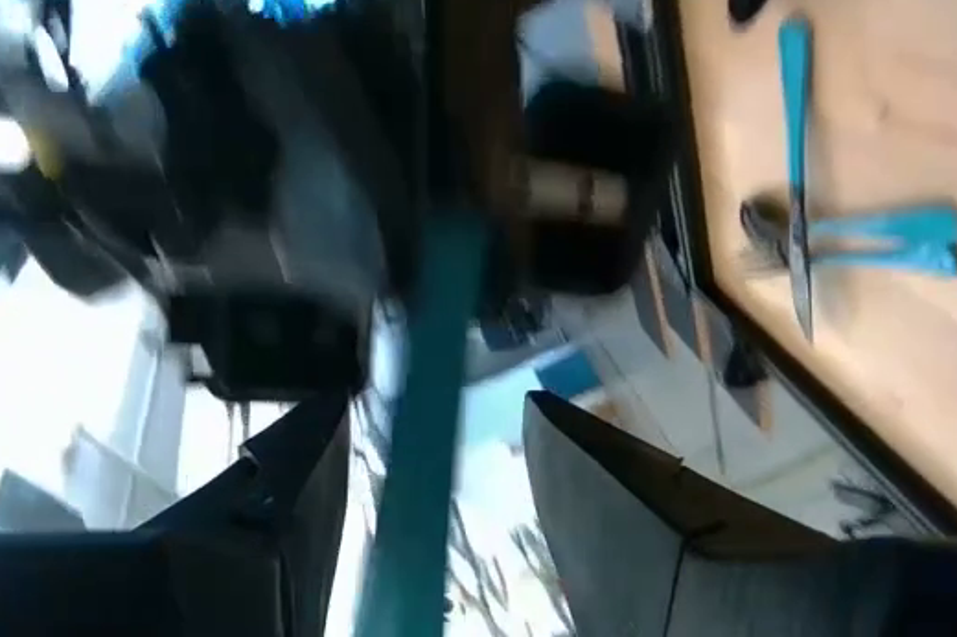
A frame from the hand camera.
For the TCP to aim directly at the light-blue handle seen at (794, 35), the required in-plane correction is 21.1 cm to the right and 8.8 cm up.
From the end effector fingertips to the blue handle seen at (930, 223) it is 32.7 cm.
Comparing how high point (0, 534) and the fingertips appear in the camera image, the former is lower.
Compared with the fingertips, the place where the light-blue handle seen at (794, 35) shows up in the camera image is higher.
